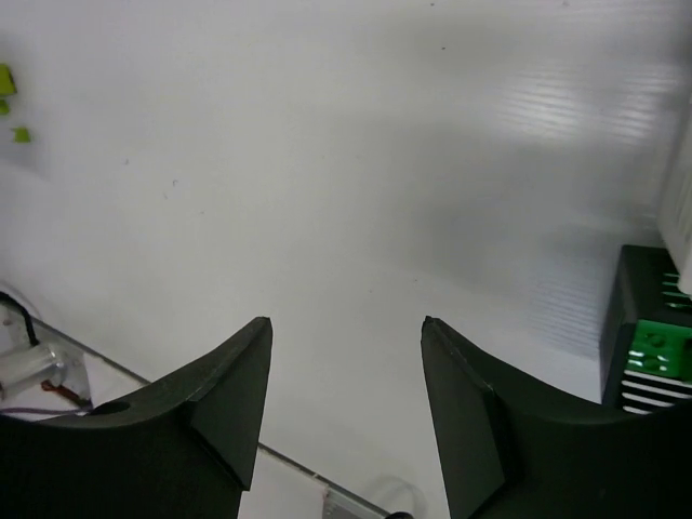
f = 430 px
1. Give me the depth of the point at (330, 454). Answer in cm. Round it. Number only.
44
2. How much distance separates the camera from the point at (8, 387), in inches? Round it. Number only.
24
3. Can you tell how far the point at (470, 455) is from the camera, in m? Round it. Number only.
0.09
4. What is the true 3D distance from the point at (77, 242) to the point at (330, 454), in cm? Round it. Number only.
41
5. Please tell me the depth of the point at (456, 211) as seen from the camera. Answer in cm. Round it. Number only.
30
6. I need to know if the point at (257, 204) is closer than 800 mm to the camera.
yep
